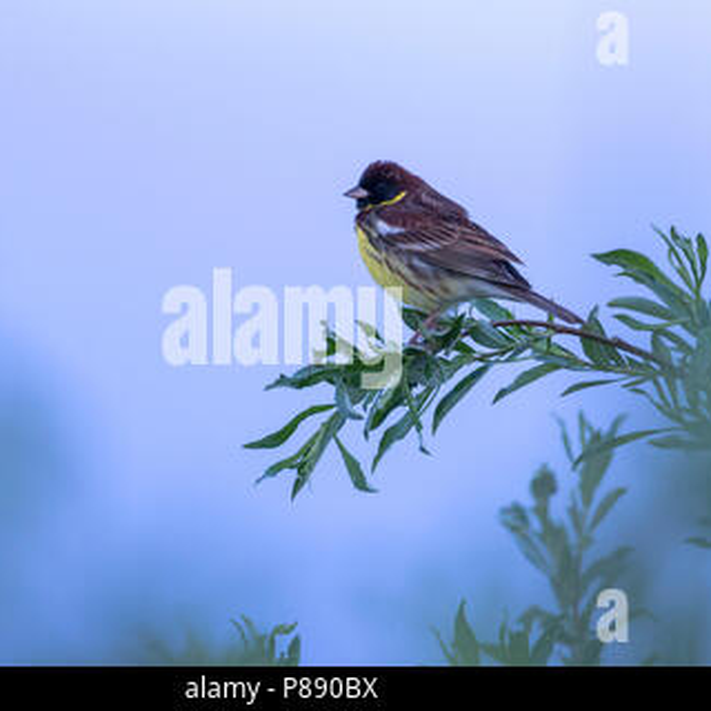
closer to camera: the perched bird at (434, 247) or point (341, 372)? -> point (341, 372)
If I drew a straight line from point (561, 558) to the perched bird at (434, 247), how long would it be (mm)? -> approx. 330 mm
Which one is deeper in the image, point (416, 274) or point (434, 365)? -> point (416, 274)
